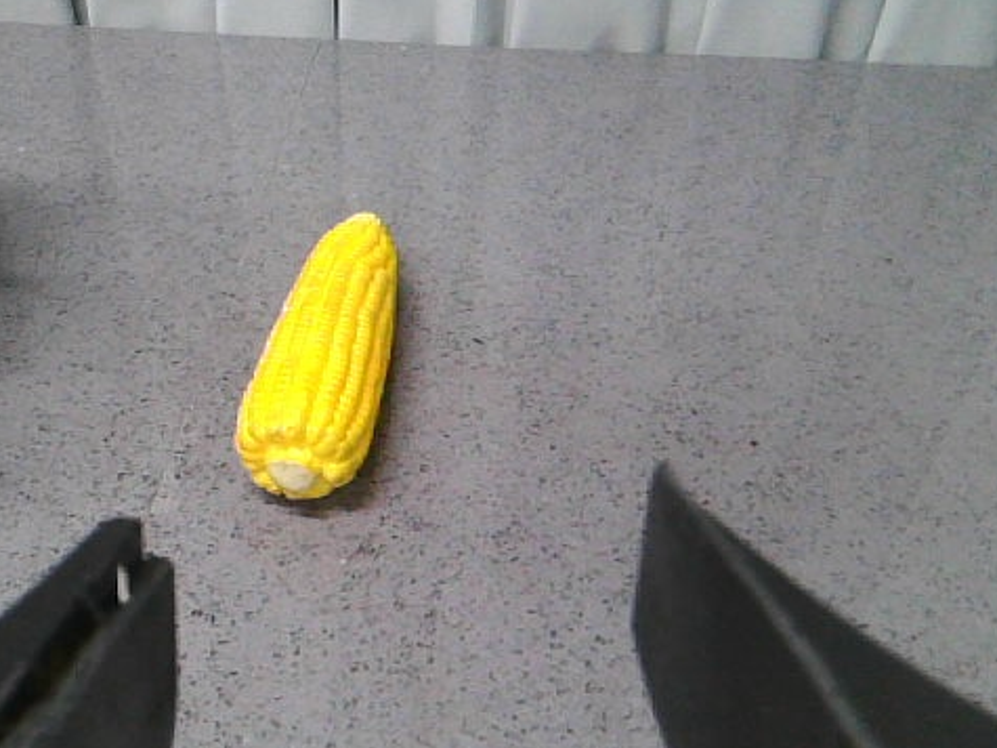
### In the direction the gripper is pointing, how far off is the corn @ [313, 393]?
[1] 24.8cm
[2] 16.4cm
1

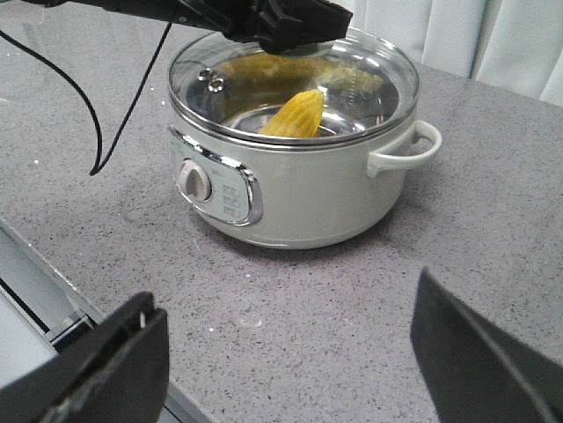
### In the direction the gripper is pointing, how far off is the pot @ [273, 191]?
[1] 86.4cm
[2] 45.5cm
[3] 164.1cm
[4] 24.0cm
4

